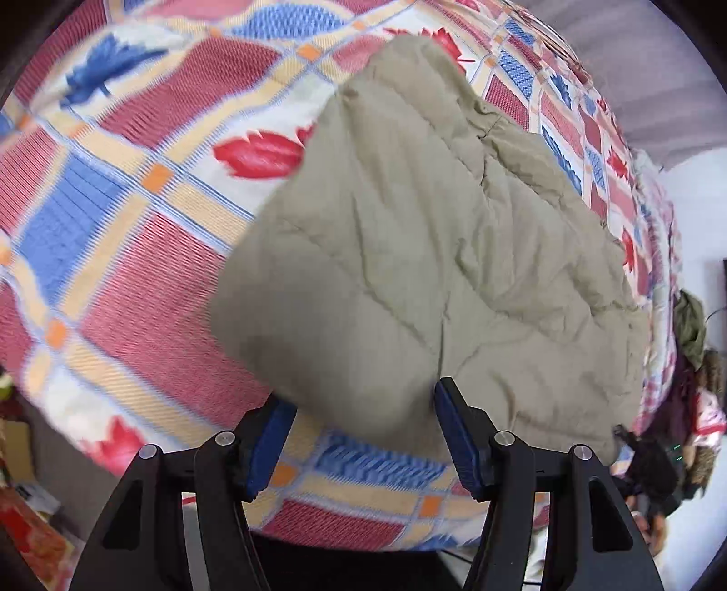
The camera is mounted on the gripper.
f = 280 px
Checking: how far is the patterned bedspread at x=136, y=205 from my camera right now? 4.7 inches, roughly.
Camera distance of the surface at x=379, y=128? 6.3 inches.
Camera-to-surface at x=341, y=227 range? It's roughly 5.7 inches from the lens.
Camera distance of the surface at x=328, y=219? Maybe 5.6 inches.
